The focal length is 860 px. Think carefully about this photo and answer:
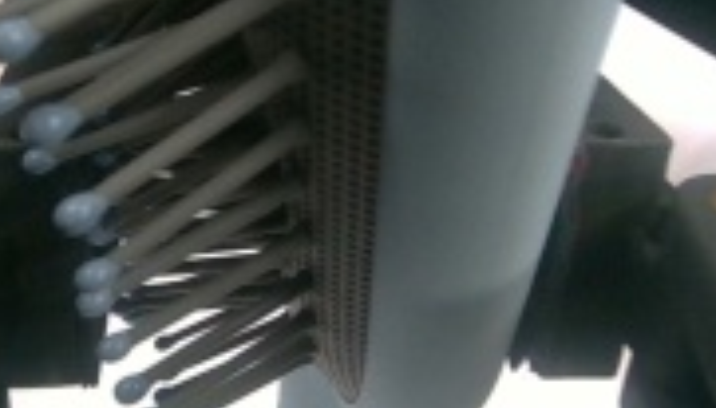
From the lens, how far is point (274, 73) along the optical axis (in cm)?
7.3

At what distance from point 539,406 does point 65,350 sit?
0.854 feet

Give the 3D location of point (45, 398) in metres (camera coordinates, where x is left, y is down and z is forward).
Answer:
(0.095, 0.059, 0.255)

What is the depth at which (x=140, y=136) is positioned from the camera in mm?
74

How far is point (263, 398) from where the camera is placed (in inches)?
11.15

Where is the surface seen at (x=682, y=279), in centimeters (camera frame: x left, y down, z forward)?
(-2.9, 0.6, 8.2)

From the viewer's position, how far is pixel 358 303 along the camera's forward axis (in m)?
0.086

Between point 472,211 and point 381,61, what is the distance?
0.016 meters

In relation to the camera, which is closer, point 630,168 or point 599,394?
point 630,168

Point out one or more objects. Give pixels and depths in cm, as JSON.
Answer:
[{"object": "brush", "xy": [508, 29], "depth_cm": 6.2}]

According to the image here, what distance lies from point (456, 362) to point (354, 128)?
3.0cm

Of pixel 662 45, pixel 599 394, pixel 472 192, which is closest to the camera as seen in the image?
pixel 472 192

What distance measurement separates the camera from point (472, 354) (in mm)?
90

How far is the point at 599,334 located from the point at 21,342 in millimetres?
60

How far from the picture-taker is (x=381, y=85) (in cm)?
6.8

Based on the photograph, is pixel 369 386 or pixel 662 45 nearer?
pixel 369 386

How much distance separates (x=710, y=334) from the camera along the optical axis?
0.076 meters

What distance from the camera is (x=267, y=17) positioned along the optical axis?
0.238ft
